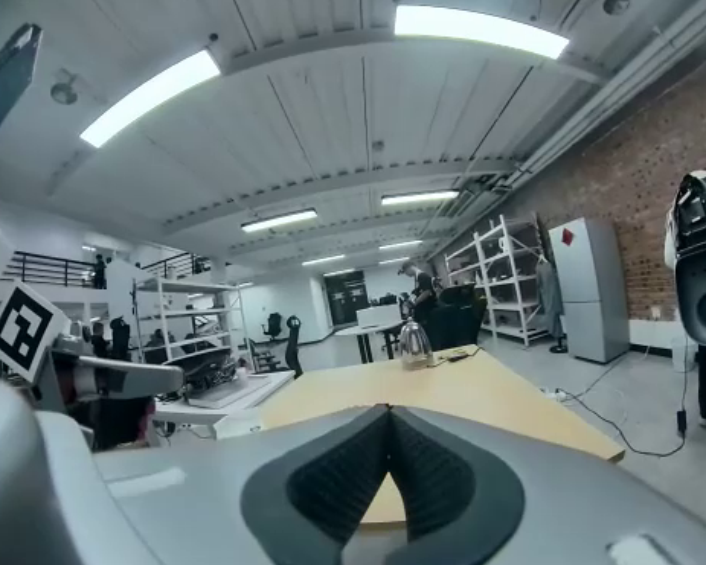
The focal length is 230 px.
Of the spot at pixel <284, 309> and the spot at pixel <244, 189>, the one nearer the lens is the spot at pixel <244, 189>.
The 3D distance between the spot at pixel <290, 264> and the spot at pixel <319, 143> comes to 3.2 m.
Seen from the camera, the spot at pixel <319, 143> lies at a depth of 2.4 m.
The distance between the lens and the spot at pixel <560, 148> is 1.8 m.
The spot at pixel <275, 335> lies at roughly 5.3 m from the camera.
